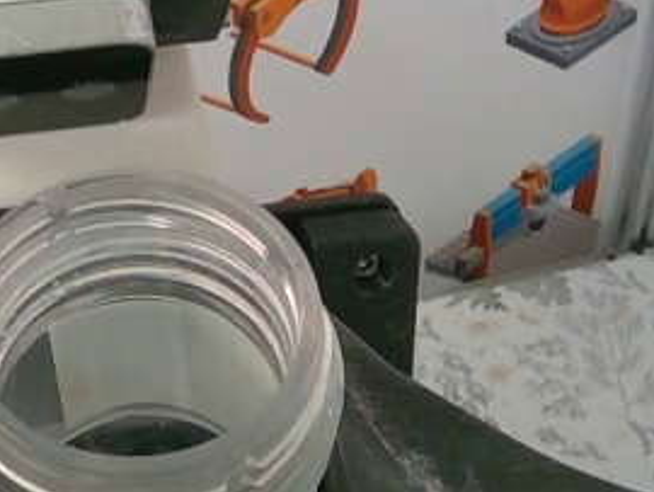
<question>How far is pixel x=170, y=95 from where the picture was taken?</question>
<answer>Looks like 18.3 cm.</answer>
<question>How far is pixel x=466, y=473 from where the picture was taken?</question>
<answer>Looks like 8.2 cm.</answer>
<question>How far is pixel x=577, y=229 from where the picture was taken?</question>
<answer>Looks like 102.2 cm.</answer>
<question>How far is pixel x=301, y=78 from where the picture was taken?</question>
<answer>Looks like 80.8 cm.</answer>
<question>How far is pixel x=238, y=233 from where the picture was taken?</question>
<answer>Looks like 11.5 cm.</answer>
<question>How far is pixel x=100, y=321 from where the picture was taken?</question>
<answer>Looks like 11.5 cm.</answer>
